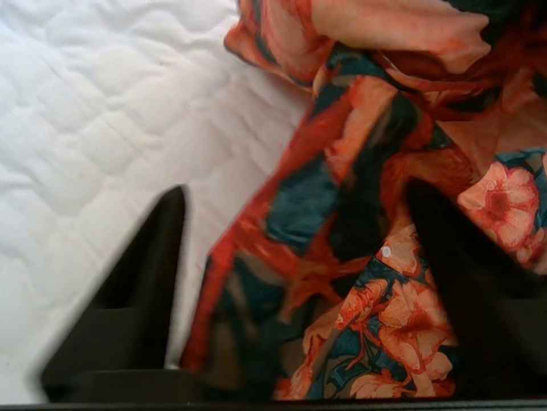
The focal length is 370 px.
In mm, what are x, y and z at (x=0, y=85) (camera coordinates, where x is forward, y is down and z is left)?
(406, -134, 304)

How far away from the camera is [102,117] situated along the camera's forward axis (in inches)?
15.72

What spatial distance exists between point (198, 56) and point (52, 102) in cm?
16.9

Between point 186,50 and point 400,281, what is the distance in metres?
0.344

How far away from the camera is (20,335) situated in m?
0.348

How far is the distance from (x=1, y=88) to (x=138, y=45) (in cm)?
15.8

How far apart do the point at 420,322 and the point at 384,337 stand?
0.040m

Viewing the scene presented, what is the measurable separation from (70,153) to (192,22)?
20.4cm

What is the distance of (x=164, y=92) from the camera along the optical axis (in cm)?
41.2

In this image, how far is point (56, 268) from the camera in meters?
0.365

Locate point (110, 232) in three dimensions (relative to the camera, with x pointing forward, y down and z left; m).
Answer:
(0.377, 0.028, 0.167)

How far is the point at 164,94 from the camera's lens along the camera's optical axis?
1.351ft

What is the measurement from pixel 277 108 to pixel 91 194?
8.71 inches

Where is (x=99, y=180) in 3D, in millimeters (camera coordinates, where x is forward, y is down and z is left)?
(387, -27, 182)

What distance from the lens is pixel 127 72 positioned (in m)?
0.413

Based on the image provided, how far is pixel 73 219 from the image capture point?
376mm

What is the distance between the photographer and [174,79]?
0.417 m

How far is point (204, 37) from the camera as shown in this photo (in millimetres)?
428
